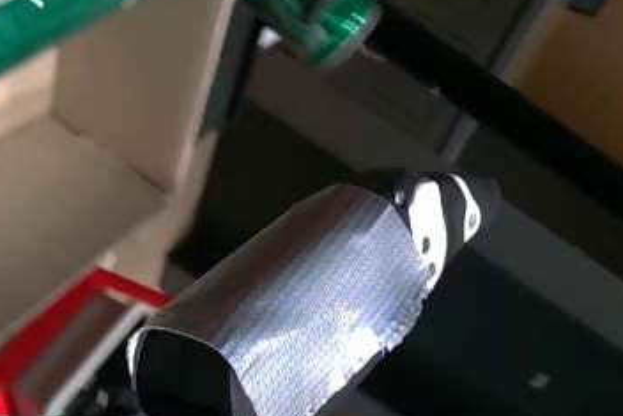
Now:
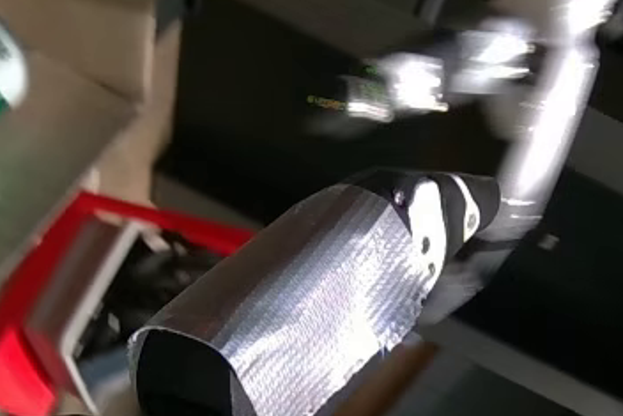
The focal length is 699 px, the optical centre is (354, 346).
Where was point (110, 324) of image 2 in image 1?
[99, 400]
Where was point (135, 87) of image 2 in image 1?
[168, 180]
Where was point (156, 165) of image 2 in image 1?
[171, 255]
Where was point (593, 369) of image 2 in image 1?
out of view
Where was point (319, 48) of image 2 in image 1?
[343, 171]
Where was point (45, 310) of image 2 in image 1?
[37, 376]
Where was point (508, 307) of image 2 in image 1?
out of view
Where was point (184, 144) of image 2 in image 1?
[201, 239]
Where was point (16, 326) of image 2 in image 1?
[6, 388]
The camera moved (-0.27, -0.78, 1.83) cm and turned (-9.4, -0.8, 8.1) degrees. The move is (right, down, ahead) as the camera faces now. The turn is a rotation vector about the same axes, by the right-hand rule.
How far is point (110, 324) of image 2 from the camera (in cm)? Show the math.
Same point in image 1: (99, 400)
Lens distortion: small
Without the rotation = (99, 400) rotated by (9.4, 0.8, -8.1) degrees = (113, 320)
Disparity in y = 320 - 324 = -4 px, too small to triangulate
Depth by eye ~ 129.2 cm
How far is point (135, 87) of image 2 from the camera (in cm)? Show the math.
Same point in image 1: (168, 180)
Lens distortion: small
Without the rotation = (168, 180) rotated by (9.4, 0.8, -8.1) degrees = (138, 83)
Disparity in y = 83 - 87 = -4 px, too small to triangulate
Depth by eye ~ 36.3 cm
